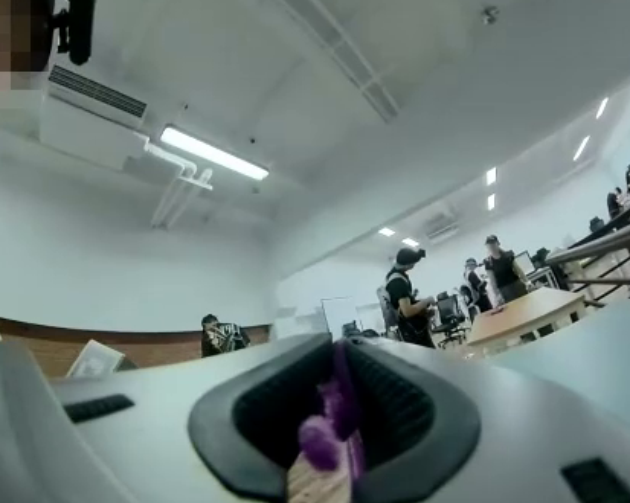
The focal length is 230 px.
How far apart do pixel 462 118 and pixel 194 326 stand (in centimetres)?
426.0

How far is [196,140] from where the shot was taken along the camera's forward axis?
73.87 inches

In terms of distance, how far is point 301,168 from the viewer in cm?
343.9

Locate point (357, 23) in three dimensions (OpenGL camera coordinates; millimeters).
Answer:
(376, 2230, -1577)

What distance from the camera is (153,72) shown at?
5.131ft

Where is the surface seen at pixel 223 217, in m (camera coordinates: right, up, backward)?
(-1.553, 0.551, -3.751)

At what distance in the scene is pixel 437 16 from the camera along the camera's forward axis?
4.844ft

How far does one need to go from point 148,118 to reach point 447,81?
3641 millimetres

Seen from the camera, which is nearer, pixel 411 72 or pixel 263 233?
pixel 411 72

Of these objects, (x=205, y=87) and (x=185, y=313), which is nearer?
(x=205, y=87)

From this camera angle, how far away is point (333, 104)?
8.053ft

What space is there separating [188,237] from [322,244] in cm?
199.5

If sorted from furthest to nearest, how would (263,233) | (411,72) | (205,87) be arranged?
1. (263,233)
2. (411,72)
3. (205,87)

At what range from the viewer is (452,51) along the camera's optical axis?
1.889m

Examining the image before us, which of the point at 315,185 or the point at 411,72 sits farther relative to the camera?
the point at 315,185

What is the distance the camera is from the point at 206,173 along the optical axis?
7.348 feet

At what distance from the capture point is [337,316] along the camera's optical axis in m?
4.778

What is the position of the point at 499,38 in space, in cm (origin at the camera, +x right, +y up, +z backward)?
(223.1, 253.6, -153.3)

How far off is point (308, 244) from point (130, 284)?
8.135 feet

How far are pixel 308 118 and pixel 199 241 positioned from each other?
7.829 feet

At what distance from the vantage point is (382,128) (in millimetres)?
2809

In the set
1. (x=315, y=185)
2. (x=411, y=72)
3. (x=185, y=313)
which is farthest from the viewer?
(x=315, y=185)

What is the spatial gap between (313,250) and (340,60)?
2.566m
